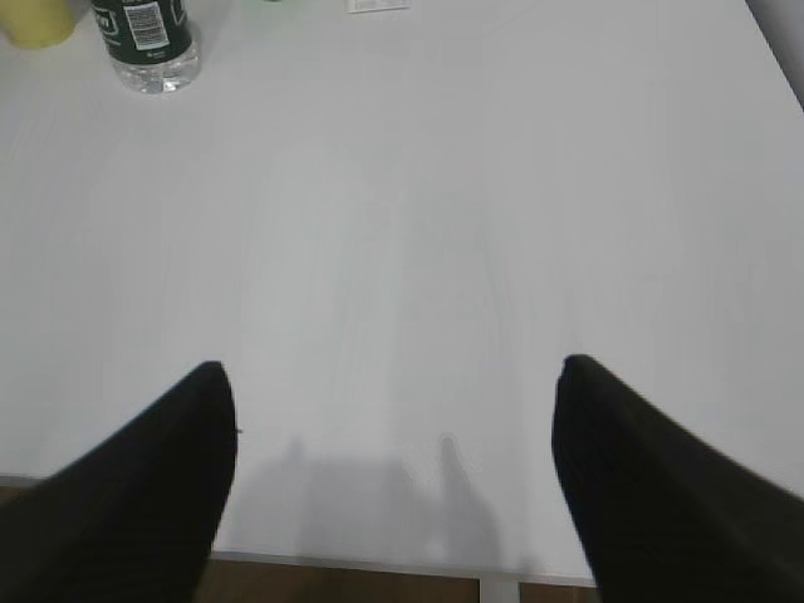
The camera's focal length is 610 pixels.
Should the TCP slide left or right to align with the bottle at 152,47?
left
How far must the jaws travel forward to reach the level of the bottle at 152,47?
0.326 meters
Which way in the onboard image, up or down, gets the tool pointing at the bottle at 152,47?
up
